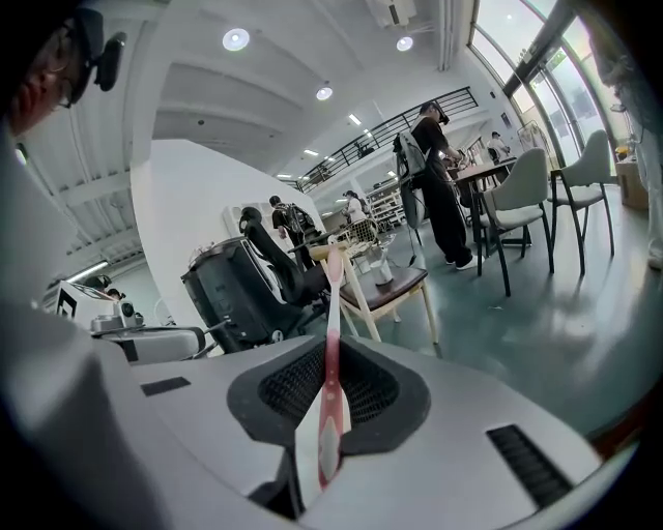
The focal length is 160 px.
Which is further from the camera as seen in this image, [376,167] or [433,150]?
[376,167]

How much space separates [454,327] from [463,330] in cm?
5.8

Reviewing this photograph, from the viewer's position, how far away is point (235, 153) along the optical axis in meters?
5.323

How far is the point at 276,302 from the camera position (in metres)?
1.479

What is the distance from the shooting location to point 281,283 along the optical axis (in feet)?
3.759

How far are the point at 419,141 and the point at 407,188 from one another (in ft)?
1.351

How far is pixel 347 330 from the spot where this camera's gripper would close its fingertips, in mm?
1147

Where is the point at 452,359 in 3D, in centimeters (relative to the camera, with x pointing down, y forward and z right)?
(45.7, 54.3, 54.2)

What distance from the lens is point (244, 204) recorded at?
2.679 meters

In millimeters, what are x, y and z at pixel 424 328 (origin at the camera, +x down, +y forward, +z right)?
(411, 816, 540)

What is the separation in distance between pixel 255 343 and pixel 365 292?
115.6cm

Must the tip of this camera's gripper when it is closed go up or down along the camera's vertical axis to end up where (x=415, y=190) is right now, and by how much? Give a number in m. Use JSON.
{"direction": "up", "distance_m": 0.607}

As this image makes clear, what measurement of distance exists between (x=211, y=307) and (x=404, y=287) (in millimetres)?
1768

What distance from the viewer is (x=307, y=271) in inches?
47.02

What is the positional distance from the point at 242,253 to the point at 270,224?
192.5 centimetres

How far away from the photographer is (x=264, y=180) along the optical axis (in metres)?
3.492

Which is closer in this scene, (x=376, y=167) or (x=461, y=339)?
(x=461, y=339)

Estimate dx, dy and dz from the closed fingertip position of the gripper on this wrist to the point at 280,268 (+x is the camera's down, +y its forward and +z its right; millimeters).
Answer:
(13, 1002, -378)

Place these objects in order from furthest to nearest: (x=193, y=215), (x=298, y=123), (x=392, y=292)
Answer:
(x=298, y=123)
(x=193, y=215)
(x=392, y=292)

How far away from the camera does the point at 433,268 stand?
1.429 m

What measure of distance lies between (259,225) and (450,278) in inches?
58.89

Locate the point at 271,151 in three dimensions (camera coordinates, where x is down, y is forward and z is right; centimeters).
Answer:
(-485.0, 599.3, -274.7)

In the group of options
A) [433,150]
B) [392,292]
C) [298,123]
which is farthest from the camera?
[298,123]

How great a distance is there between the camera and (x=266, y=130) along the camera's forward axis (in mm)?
5241

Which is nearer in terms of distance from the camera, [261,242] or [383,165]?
[261,242]

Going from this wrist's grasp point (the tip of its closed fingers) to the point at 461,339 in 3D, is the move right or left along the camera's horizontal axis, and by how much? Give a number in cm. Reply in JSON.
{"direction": "right", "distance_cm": 65.3}

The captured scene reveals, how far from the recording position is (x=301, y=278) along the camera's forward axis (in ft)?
3.396
